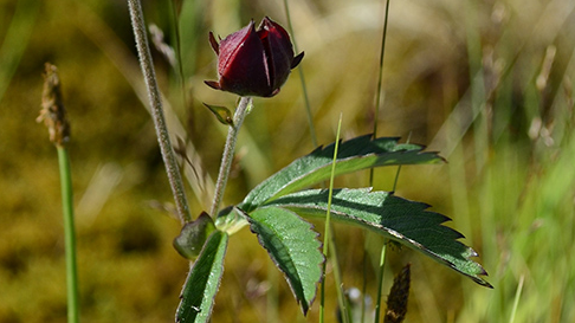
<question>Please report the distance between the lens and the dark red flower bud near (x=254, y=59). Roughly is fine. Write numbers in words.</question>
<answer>Nine inches.</answer>
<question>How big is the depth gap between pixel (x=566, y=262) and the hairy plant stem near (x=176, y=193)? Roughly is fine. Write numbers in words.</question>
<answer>Four inches.</answer>
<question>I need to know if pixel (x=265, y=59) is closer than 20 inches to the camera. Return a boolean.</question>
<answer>True</answer>
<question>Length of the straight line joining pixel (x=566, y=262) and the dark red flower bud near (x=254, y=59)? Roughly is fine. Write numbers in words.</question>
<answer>Six inches.</answer>
